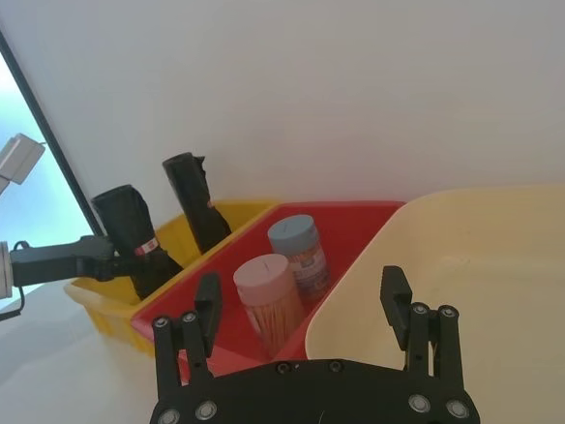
the spot at 462,34 vs the spot at 213,20 farther: spot at 213,20
the spot at 550,232 distance to camera (meters): 0.312
depth at the spot at 468,336 (meters): 0.292
the spot at 41,181 depth (from camera) (meters): 0.830
camera depth of the spot at 372,186 (meters): 0.437
